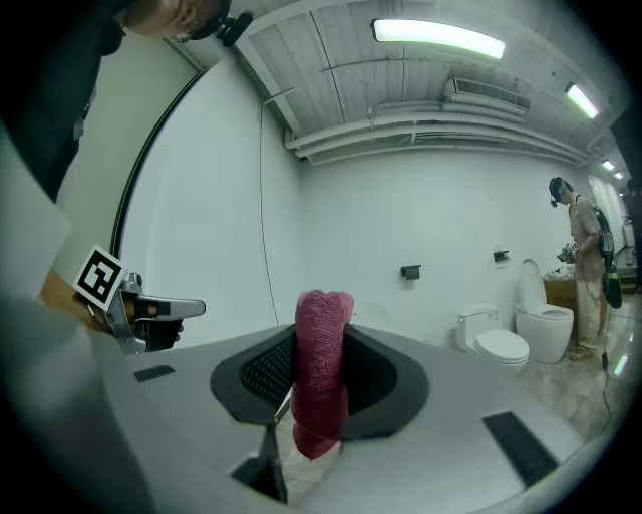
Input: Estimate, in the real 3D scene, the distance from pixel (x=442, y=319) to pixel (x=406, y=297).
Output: Around 0.46 m.
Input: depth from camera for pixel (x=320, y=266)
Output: Around 1.68 m.
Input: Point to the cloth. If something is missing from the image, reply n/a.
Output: (x=323, y=340)
